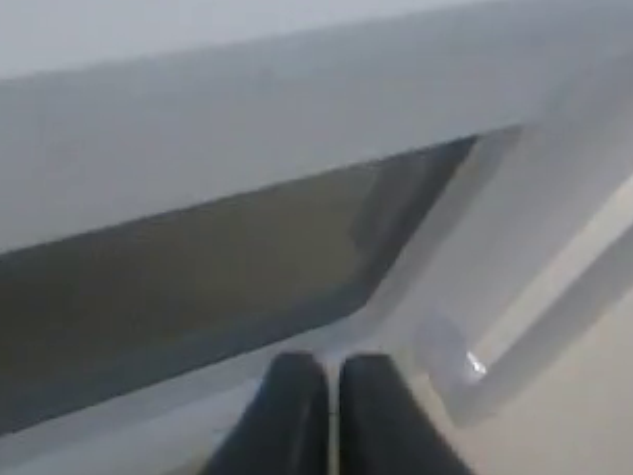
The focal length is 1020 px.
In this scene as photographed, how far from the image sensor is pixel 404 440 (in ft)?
0.308

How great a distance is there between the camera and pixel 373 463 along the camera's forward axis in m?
0.088

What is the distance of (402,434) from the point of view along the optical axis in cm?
9.5

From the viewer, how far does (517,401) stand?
457 mm
